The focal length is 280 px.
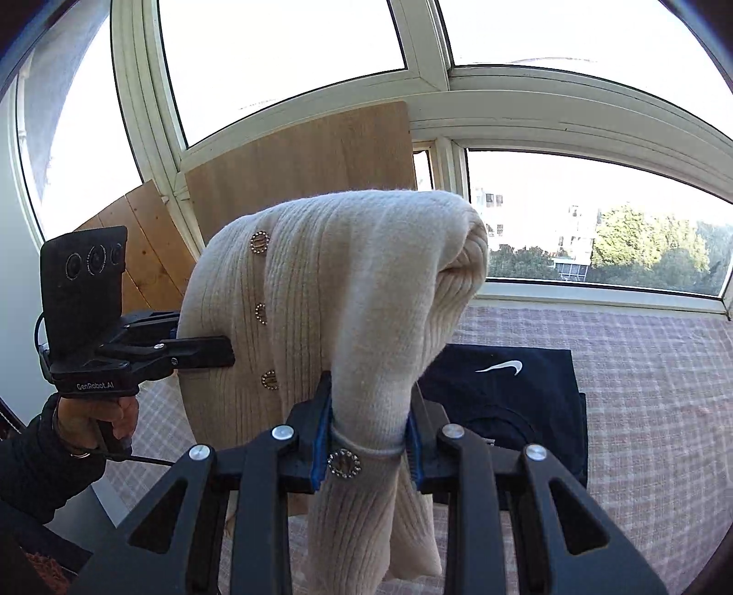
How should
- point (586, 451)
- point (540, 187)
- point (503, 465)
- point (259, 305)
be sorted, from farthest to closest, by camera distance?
1. point (540, 187)
2. point (586, 451)
3. point (259, 305)
4. point (503, 465)

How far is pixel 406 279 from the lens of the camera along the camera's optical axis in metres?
0.09

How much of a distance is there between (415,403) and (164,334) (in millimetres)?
160

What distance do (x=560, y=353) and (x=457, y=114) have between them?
44.3cm

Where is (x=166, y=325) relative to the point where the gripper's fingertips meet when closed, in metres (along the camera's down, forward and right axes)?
(-0.025, 0.021, -0.131)

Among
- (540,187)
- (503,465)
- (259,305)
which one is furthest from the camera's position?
(540,187)

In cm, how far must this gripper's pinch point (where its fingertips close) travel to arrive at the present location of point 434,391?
33.3

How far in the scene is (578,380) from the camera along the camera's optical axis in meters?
0.38

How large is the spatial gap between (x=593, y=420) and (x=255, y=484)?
48.6 cm

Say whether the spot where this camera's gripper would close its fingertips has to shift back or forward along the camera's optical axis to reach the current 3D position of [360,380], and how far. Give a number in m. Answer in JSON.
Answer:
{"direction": "back", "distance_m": 0.040}

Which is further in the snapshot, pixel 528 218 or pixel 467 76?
pixel 528 218

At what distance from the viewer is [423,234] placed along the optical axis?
89 mm

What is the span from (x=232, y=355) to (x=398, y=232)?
113 mm

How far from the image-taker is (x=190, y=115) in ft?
1.67

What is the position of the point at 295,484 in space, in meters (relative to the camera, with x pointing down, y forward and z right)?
(0.047, 0.063, -0.019)

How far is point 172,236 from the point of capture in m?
0.60

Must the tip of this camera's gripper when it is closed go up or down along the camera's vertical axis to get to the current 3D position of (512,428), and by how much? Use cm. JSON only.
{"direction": "down", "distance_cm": 14.5}

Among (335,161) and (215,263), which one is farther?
(335,161)

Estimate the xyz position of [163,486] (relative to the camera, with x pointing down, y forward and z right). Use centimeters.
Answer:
(4.6, 4.7, -5.2)

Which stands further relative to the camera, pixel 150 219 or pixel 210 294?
pixel 150 219

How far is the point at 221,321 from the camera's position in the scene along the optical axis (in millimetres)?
142

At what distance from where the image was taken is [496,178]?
0.42 m

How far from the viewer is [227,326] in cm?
14.1

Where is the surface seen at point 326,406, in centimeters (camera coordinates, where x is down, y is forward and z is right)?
(3.4, 9.3, -1.4)

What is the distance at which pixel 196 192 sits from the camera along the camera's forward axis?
1.770 ft

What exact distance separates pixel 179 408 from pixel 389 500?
0.63 metres

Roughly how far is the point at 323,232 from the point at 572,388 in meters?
0.47
